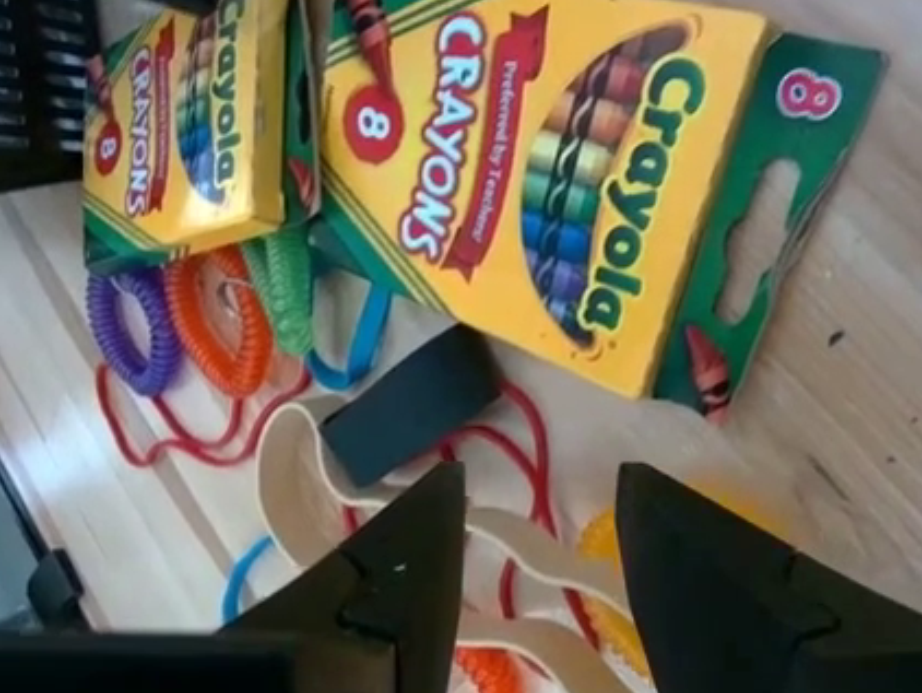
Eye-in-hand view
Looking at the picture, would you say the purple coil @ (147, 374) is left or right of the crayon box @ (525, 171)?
left

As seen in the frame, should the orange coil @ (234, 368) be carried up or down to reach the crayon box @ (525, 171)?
up

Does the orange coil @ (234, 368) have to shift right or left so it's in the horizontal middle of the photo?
right

